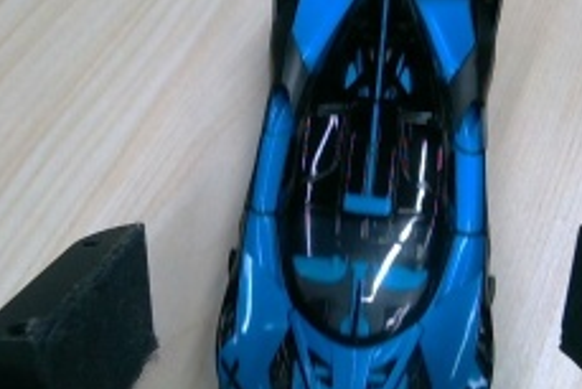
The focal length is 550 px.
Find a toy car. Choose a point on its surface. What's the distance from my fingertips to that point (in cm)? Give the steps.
Where the fingertips would meet: pixel (357, 255), depth ≈ 11.4 cm
Toy car: pixel (357, 329), depth ≈ 13.3 cm
Ahead = object depth − fingertip depth = 13.3 − 11.4 = 1.9 cm
Right of the fingertips ≈ 0.2 cm
Down from the fingertips ≈ 1.9 cm
Total distance = √(ahead² + right² + down²) = √(1.9² + 0.2² + 1.9²) = 2.7 cm
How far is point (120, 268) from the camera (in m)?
0.09
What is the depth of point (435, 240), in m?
0.14
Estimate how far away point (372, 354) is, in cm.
13.2
